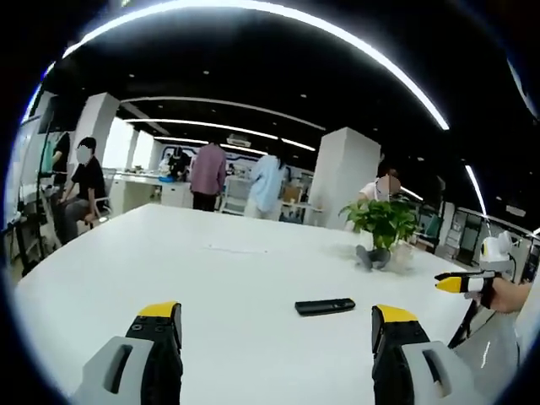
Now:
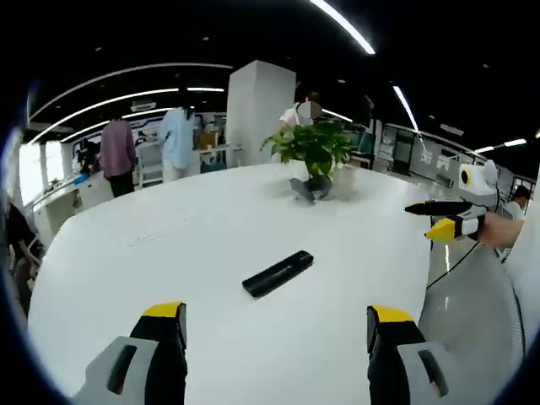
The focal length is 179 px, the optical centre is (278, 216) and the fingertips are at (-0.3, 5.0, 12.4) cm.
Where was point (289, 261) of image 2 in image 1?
[337, 302]
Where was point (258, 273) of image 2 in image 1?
[312, 301]
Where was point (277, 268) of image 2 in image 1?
[327, 302]
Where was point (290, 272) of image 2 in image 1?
[335, 309]
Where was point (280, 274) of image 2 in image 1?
[328, 307]
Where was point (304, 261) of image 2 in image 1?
[347, 306]
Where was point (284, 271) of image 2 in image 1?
[331, 306]
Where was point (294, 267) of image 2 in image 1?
[339, 307]
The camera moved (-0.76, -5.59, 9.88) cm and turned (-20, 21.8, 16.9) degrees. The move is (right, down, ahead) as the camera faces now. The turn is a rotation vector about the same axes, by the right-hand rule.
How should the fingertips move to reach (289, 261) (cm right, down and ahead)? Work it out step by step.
Match in image 1: (337, 302)
Lens distortion: too large to triangulate
Depth by eye ≈ 33.8 cm
Right of the camera ≈ 2.1 cm
Down from the camera ≈ 8.8 cm
Offset = (right, down, depth) − fingertips = (2.1, 8.8, 33.8) − (-0.3, 5.0, 12.4) = (2.4, 3.8, 21.4) cm
Would closing now pinch that exact spot? no
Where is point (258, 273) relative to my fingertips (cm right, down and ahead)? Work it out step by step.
Match in image 1: (312, 301)
Lens distortion: too large to triangulate
Depth by eye ≈ 30.6 cm
Right of the camera ≈ -3.6 cm
Down from the camera ≈ 10.2 cm
Offset = (right, down, depth) − fingertips = (-3.6, 10.2, 30.6) − (-0.3, 5.0, 12.4) = (-3.3, 5.2, 18.2) cm
Would closing now pinch that exact spot? no
